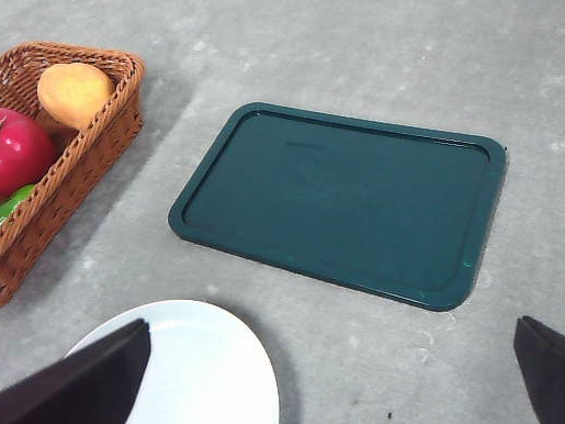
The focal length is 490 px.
Up or down relative to the camera picture to get the arm pointing at the plate at pixel 203,420?
(A) down (B) up
Answer:
A
Along the gripper's pointing direction, would the plate at pixel 203,420 lie beyond a 76 mm advance?
(A) No (B) Yes
Answer:
B
Give the horizontal offset in the image from the fingertips to the plate at pixel 203,420.
(A) 89 mm right (B) 89 mm left
Answer:
B
Side offset from my fingertips to the tray at pixel 369,205?
(A) 31 mm right (B) 31 mm left
Answer:
A
For this image, determine the depth of the tray at pixel 369,205.
(A) 1433 mm (B) 772 mm (C) 415 mm (D) 2662 mm
Answer:
C
